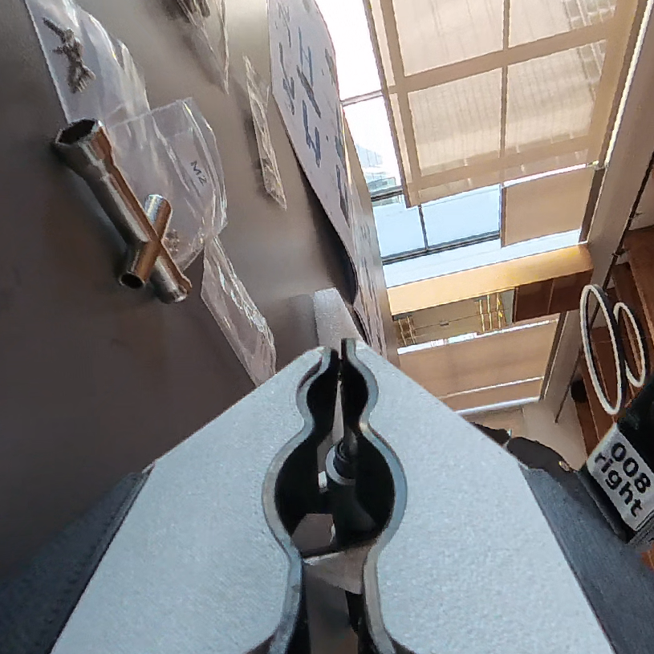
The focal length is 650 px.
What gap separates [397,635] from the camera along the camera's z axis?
0.221 ft

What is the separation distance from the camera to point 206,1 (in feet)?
0.873

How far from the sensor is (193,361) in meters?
0.182

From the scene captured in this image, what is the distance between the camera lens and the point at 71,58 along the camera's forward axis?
142 mm

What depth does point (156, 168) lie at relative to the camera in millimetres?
182

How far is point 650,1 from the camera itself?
4166 mm

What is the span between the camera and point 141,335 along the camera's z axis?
0.155 m

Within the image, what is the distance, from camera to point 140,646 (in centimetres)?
6.7

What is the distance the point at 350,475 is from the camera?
0.211 metres
